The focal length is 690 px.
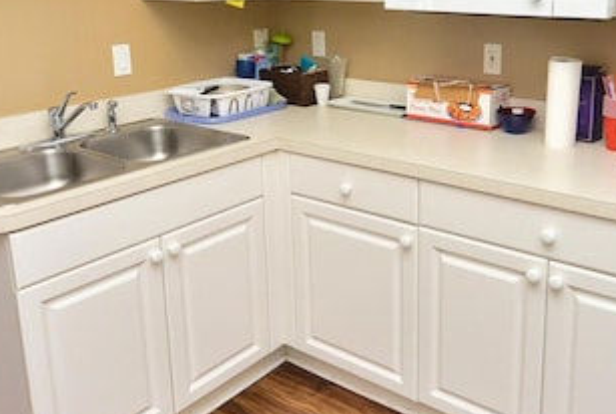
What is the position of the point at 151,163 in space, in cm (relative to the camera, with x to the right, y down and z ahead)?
(-45, -14, 210)

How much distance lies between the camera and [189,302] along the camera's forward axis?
2257mm

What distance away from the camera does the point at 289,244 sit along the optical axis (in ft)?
8.10

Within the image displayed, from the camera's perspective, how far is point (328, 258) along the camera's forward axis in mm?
2365

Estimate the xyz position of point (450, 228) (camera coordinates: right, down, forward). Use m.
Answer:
(0.42, 0.06, 1.99)

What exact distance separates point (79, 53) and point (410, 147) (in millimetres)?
1222

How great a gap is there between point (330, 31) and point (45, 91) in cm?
115

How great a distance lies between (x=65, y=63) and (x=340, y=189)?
41.7 inches

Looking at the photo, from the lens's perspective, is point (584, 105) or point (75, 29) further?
point (75, 29)

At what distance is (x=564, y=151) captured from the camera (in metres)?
2.03

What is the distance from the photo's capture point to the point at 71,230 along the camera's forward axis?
1899 mm

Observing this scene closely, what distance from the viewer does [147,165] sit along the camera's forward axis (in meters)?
2.08

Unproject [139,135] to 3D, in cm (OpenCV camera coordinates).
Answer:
(-60, -27, 257)

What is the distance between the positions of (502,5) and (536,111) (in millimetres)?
495

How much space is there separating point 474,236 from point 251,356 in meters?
0.97

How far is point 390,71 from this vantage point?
2.74 m

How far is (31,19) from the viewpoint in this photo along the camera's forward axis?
7.64ft

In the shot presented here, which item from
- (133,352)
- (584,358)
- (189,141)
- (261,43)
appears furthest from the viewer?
(261,43)

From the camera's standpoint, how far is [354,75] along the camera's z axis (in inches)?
113

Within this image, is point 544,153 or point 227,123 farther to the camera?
point 227,123

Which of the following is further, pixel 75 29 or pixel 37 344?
pixel 75 29

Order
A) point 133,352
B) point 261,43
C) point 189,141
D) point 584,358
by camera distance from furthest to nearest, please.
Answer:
point 261,43, point 189,141, point 133,352, point 584,358

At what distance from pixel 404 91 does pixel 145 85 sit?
1008 millimetres
